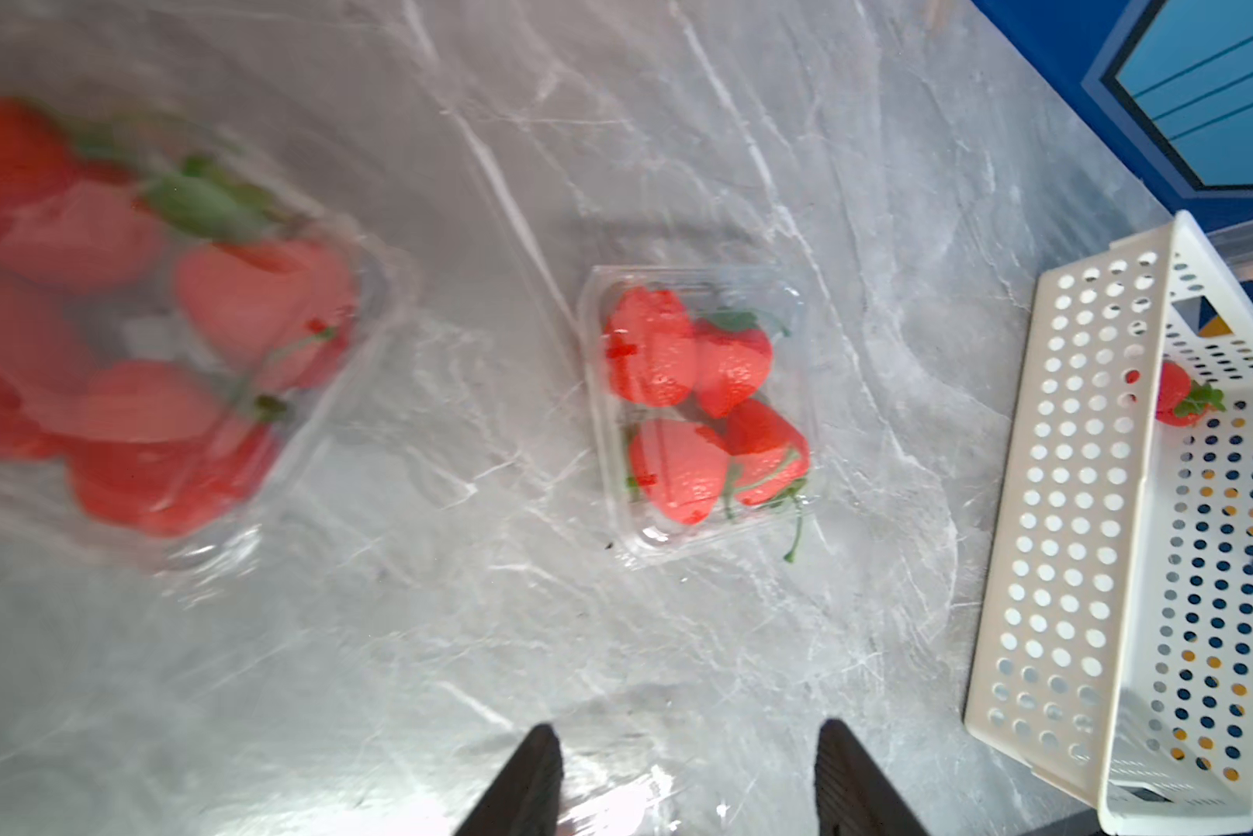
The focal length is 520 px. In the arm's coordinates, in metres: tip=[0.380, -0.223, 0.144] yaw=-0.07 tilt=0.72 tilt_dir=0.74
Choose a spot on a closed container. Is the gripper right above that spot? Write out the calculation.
Closed container: at (700, 418)
Where the gripper would land: (524, 601)
Offset right in the image ~ 0.057 m
Offset up in the image ~ 0.067 m
Image right, in the arm's axes = (cos(yaw), sin(yaw)) = (cos(-0.07), sin(-0.07)) = (0.998, -0.070)
Image up, in the arm's axes = (-sin(yaw), cos(yaw)) = (0.070, 0.998)
Move = offset right * image right + offset up * image up = 0.057 * (0.998, -0.070) + 0.067 * (0.070, 0.998) = (0.062, 0.063) m
Goal = tip + move = (0.380, -0.223) + (0.062, 0.063) = (0.442, -0.160) m
Length of the move = sqrt(0.062**2 + 0.063**2) = 0.088 m
Lined up (within 0.02 m)? 0.088 >= 0.02, so no
